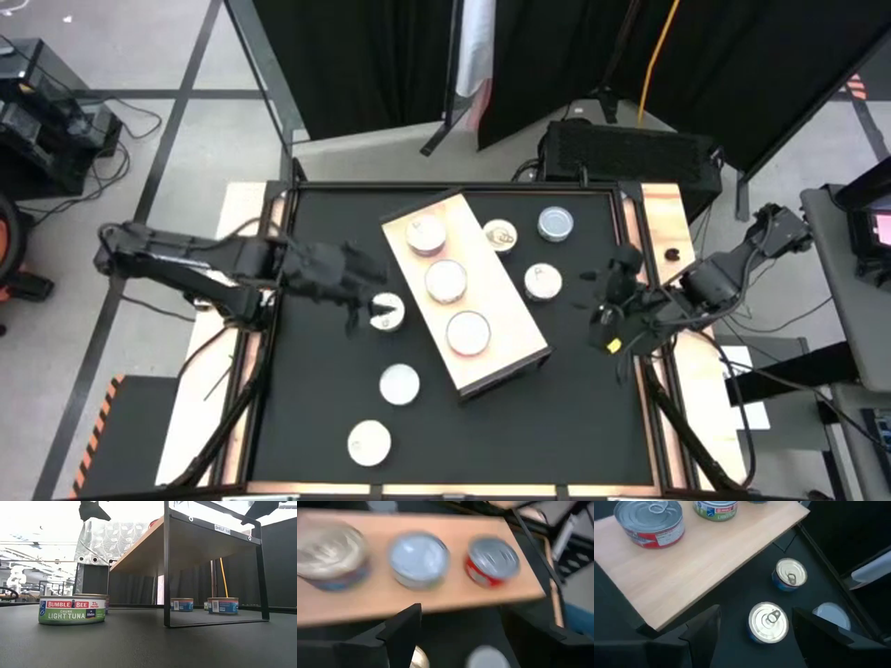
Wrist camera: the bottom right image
[request] how far should the hand go to the side and up or down to be in front of the gold-topped can at (769, 622)
Answer in inches. Roughly is fine.
[reply] 2 in right, 5 in down
[request] What's the remaining forward stroke to the gold-topped can at (769, 622) (inches)? Roughly is fine.
[reply] 7 in
